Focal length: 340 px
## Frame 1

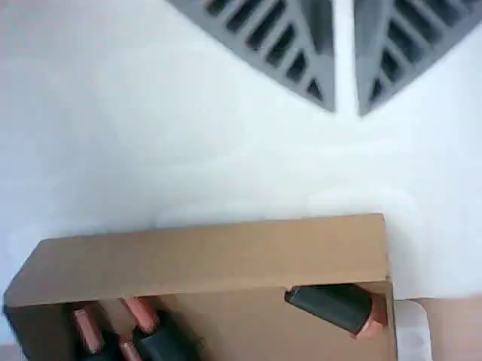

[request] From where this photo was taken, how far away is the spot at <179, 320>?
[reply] I'd estimate 222 mm.
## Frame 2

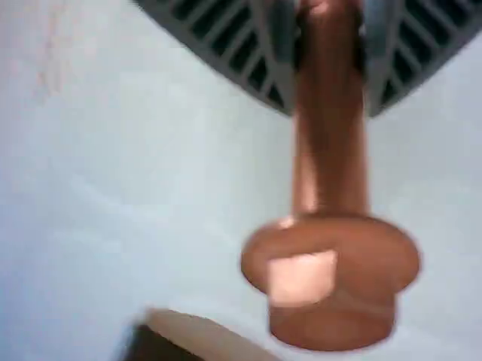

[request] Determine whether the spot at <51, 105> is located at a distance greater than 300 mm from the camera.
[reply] No.
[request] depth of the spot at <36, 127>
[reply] Somewhere near 228 mm.
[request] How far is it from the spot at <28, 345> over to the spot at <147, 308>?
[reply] Somewhere around 88 mm.
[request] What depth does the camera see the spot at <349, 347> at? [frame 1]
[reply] Roughly 212 mm from the viewpoint.
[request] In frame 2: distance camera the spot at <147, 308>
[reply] Depth: 267 mm.
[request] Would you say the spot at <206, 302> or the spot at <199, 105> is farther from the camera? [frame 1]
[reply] The spot at <206, 302> is further.
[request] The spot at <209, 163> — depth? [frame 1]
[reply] Somewhere near 199 mm.
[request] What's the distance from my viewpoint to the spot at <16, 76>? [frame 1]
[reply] Somewhere near 191 mm.
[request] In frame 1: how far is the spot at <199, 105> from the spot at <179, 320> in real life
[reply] About 138 mm, straight-line.
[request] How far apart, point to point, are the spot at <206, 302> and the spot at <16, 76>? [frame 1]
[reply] About 174 mm apart.
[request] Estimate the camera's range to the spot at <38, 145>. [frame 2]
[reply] I'd estimate 231 mm.
